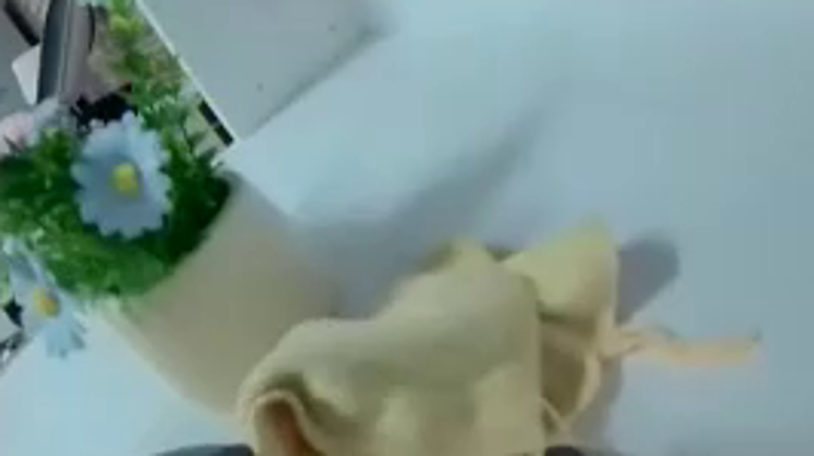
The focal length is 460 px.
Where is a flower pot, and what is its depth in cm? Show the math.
Position in the image: (243, 289)
Edges: (157, 368), (293, 236)
Size in the image = √((293 − 157)² + (368 − 236)²) = 190 px
Real size ≈ 8.6 cm
Distance from the camera = focal length × real size ÷ size in the image = 460 × 8.6 ÷ 190 = 20.8 cm
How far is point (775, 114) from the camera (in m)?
0.191
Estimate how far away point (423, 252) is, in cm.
23.9
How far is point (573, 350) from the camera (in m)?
0.135
